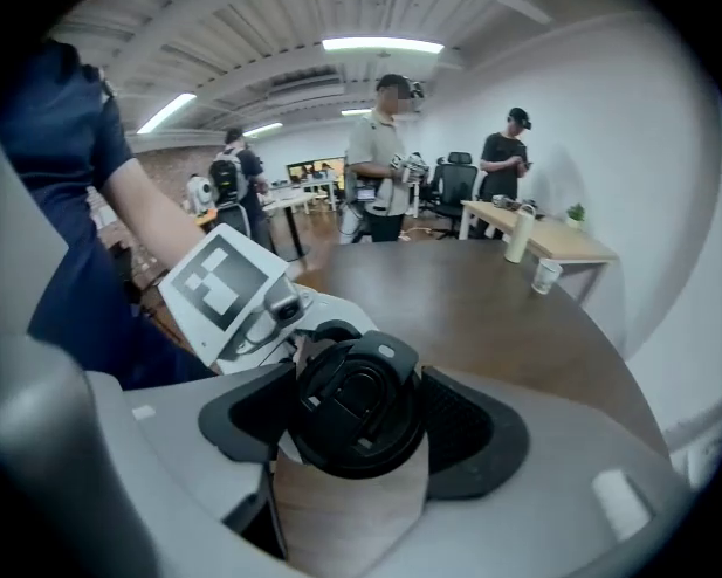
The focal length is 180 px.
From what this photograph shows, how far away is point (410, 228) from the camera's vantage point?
8.960 ft

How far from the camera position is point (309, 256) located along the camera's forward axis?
2458 millimetres

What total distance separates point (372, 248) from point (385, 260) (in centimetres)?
9.3

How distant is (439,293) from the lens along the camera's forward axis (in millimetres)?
434

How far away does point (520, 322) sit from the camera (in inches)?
12.99

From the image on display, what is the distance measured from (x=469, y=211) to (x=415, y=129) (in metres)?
4.385

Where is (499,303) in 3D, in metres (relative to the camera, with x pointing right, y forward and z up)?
(0.352, 0.382, -0.040)

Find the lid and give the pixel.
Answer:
(353, 403)

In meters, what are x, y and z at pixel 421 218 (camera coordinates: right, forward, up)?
(1.155, 3.085, 1.337)

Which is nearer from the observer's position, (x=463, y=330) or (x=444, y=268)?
(x=463, y=330)

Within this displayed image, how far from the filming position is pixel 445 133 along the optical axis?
7.967 feet

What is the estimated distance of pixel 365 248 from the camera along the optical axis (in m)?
0.637

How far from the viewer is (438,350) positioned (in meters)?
0.315

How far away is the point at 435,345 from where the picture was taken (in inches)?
12.69

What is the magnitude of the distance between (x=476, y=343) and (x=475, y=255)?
37.9cm

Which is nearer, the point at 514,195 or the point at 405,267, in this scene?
the point at 405,267

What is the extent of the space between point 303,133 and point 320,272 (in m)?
4.449

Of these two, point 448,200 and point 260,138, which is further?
point 260,138
